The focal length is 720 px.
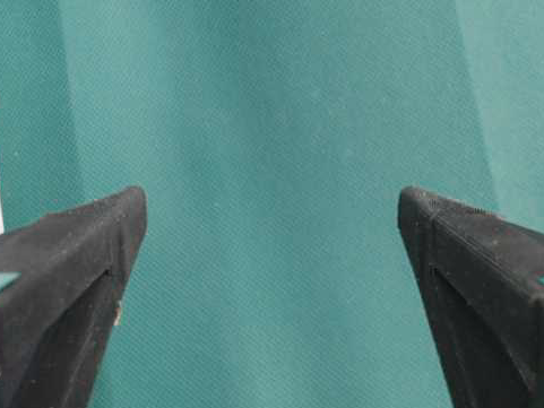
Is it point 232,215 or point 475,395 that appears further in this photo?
point 232,215

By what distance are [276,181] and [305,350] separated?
0.179ft

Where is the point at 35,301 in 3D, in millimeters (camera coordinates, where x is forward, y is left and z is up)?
(113, 37, -15)

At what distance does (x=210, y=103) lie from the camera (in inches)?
9.42

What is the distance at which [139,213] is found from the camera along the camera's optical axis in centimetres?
16.6

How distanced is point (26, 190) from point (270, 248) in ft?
0.278

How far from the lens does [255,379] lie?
0.228m

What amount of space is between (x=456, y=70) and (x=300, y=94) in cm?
5.1

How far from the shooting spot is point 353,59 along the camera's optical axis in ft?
0.778

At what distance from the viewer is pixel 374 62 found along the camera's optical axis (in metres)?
0.237

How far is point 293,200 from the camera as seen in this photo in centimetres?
23.4

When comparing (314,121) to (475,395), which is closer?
(475,395)

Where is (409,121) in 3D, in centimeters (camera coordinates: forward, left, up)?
(23.4, -4.5, 2.7)

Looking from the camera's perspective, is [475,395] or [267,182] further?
[267,182]

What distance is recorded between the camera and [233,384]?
22.8 cm

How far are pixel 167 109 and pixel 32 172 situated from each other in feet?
0.167

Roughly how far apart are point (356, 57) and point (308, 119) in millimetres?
26

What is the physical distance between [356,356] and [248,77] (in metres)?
0.097

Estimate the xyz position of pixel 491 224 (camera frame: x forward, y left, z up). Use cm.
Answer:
(12.8, -3.8, -0.4)

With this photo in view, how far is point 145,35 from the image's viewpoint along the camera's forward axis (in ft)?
0.799

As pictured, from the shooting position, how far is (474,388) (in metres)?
0.125
